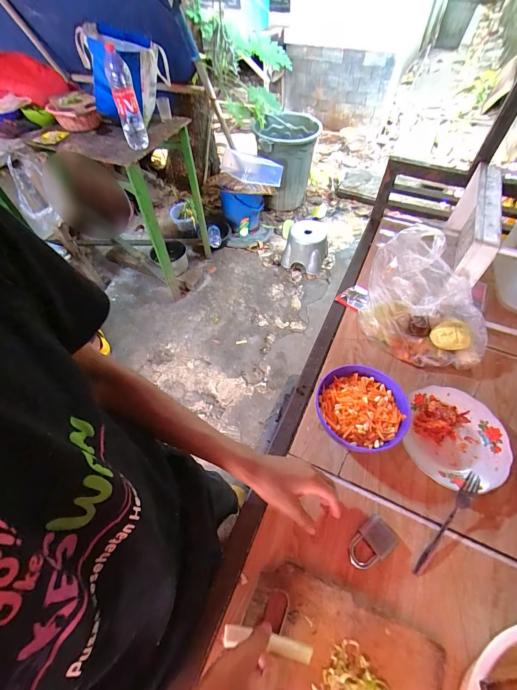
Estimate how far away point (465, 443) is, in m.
0.532
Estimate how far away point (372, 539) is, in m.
0.450
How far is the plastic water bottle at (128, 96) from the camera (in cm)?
123.0
